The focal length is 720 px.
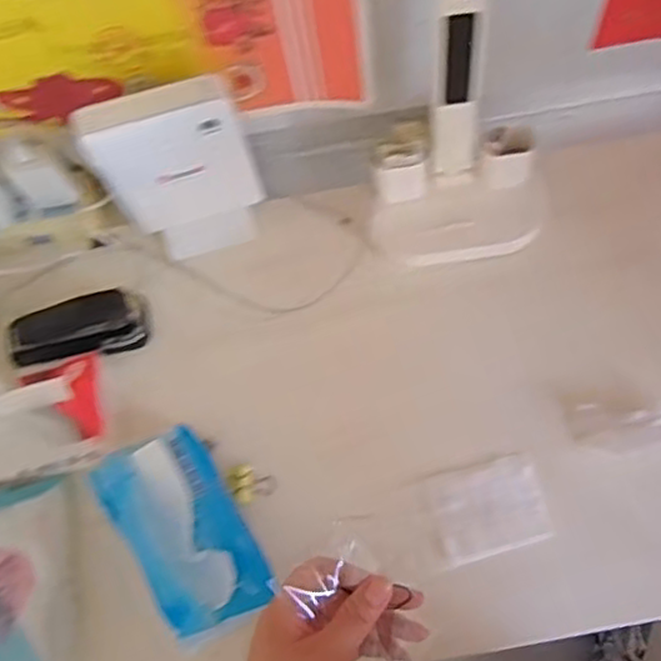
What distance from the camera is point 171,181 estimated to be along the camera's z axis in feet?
2.121

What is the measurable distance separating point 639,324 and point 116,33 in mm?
487

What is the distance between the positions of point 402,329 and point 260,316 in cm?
13.2

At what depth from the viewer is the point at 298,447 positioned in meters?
0.669

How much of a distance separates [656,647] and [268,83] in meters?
1.461

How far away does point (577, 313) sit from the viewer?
651mm

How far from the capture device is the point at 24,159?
2.181 feet

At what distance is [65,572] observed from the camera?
1.945ft

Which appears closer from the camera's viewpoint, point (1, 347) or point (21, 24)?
point (21, 24)

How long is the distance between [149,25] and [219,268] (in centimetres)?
20.7

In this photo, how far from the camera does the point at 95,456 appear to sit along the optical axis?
0.614 meters

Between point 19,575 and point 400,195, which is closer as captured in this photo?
point 19,575

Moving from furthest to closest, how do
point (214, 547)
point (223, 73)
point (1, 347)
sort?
point (1, 347) > point (223, 73) > point (214, 547)

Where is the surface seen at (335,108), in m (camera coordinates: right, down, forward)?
(0.006, -0.192, 0.662)

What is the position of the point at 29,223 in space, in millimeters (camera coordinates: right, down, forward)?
(-277, -96, 713)

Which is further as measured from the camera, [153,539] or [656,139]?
[656,139]

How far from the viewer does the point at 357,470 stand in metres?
0.670

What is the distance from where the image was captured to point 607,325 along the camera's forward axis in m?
0.641

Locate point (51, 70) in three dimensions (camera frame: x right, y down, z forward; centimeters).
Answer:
(-21.3, -19.7, 60.7)

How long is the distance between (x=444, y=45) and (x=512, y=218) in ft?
0.587

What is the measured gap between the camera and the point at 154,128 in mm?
600

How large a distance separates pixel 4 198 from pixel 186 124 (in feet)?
0.661

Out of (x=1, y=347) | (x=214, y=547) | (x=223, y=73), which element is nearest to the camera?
(x=214, y=547)
